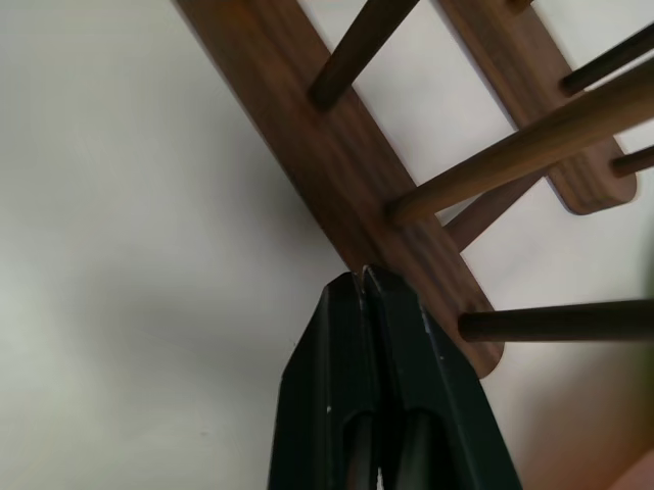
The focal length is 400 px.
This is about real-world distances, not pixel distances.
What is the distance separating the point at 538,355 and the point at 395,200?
0.08 meters

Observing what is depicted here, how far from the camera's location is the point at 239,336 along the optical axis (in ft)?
0.38

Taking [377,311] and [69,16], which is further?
[69,16]

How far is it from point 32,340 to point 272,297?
62 millimetres

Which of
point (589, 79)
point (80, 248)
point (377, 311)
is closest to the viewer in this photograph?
point (377, 311)

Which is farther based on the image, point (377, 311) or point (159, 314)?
point (159, 314)

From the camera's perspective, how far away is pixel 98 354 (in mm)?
103

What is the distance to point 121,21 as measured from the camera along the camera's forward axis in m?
0.12

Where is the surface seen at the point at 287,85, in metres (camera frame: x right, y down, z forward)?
(-0.010, -0.047, 0.118)

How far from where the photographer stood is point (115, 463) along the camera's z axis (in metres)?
0.10

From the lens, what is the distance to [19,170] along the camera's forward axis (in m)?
0.10

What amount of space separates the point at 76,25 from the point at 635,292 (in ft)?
0.81

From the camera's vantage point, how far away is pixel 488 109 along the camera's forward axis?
176 mm

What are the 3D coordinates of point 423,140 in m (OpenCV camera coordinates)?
(0.038, -0.039, 0.151)

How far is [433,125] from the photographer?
0.15m

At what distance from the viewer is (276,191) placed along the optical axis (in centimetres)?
13.2

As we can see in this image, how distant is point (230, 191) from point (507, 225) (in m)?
0.10

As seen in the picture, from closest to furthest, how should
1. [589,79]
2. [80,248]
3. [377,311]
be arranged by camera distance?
[377,311]
[80,248]
[589,79]

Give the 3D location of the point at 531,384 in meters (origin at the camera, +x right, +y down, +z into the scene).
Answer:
(0.077, 0.051, 0.145)

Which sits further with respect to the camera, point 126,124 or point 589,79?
point 589,79

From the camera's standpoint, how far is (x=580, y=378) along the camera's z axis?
15.3 cm

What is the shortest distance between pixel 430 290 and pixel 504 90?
0.359ft

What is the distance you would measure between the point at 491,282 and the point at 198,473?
0.380 feet
